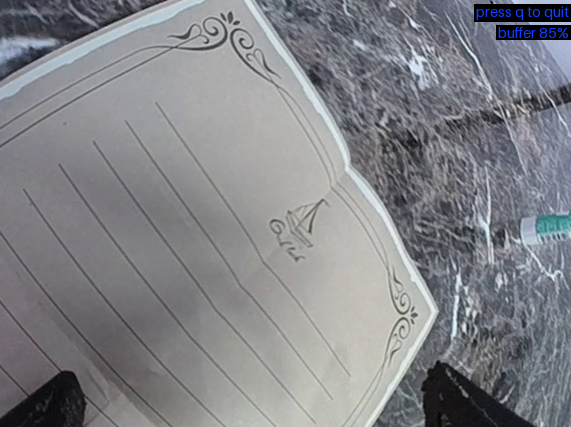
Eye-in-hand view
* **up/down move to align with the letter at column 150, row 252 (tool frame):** 20mm up
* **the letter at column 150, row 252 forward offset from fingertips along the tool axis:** 35mm
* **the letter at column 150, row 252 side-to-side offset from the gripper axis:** 31mm left
